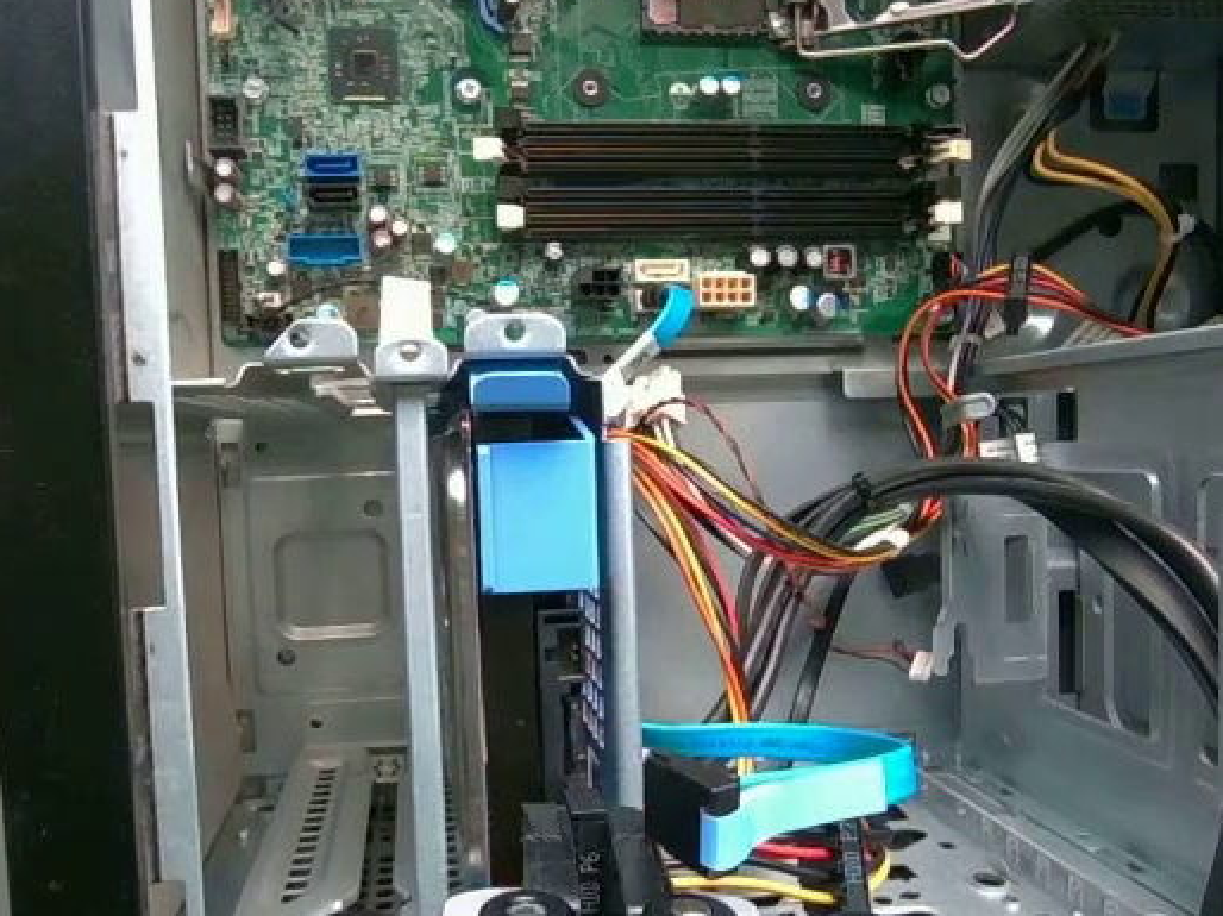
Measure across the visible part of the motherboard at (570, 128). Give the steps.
Actual span ≈ 23.8 cm
Edges: (208, 128), (945, 128)
Span in the image = 945 - 208 = 737 px
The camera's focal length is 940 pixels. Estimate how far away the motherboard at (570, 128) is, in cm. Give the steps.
Depth = focal length · actual span / span in the image = 940 · 23.8 / 737 = 30.4 cm
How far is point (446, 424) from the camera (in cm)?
17.4
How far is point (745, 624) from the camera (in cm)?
27.4
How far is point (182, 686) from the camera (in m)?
0.150
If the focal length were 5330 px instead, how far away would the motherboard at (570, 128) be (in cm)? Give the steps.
Depth = focal length · actual span / span in the image = 5330 · 23.8 / 737 = 172.1 cm
